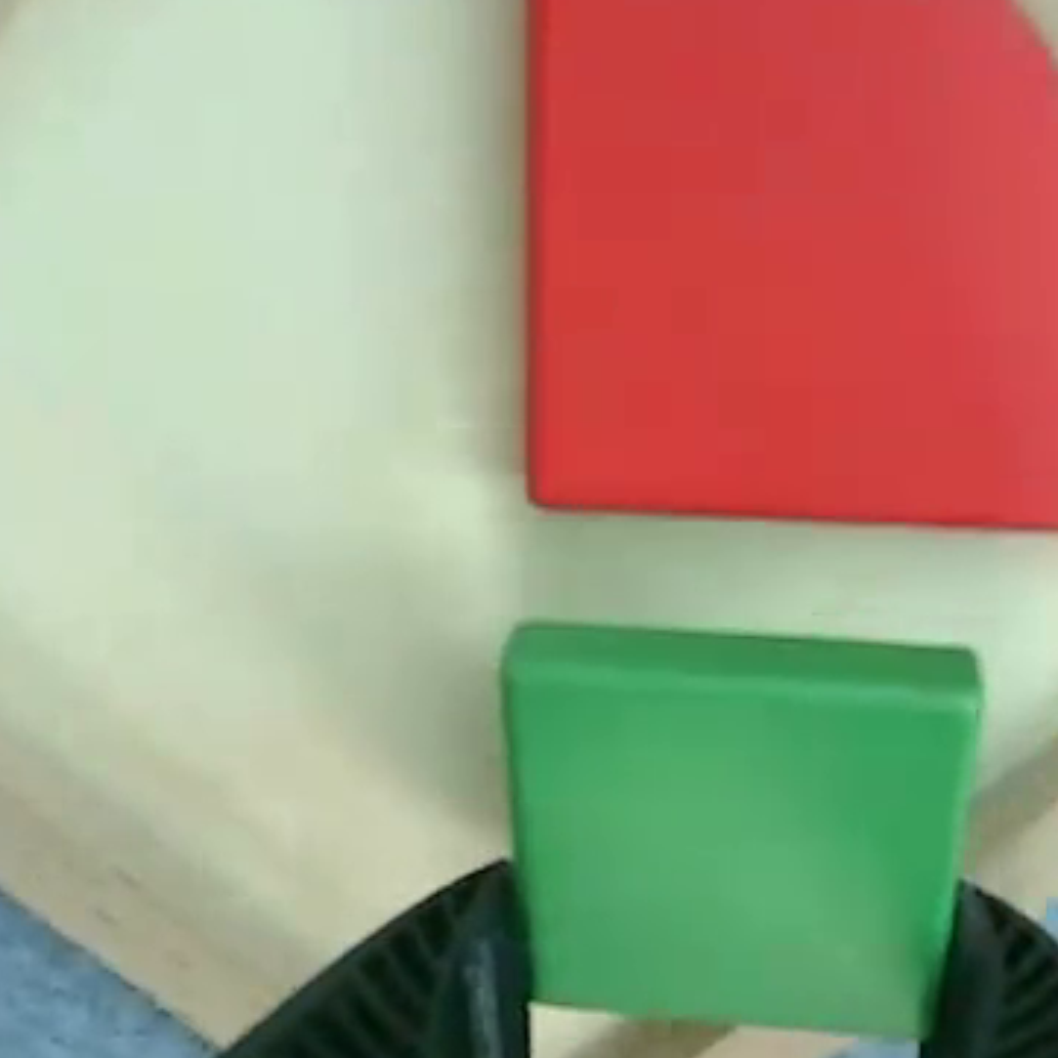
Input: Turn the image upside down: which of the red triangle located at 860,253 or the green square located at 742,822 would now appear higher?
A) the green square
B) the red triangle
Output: A) the green square
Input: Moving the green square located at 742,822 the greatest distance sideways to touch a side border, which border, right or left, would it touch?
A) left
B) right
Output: A) left
